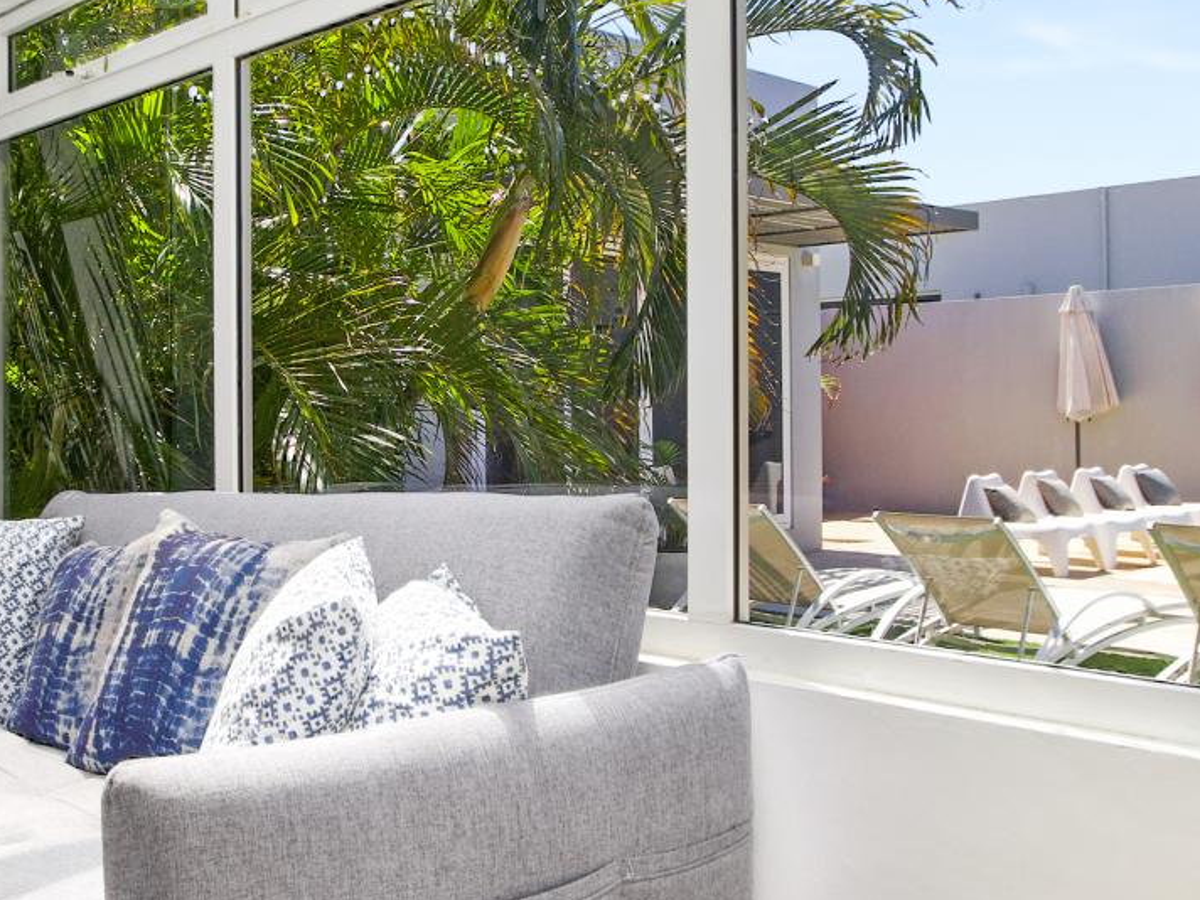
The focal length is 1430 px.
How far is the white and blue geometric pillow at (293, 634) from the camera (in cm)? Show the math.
Opposite edges: (354, 536), (276, 744)
Real size ≈ 31.1 cm
Apparent size = √((354 - 276)² + (744 - 536)²) = 222 px
Distance = focal length × real size / apparent size = 1430 × 31.1 / 222 = 200.3 cm
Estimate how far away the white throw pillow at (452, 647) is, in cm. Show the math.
Opposite edges: (371, 647), (523, 647)
Real size ≈ 20.9 cm
Apparent size = 523 - 371 = 152 px
Distance = focal length × real size / apparent size = 1430 × 20.9 / 152 = 196.6 cm
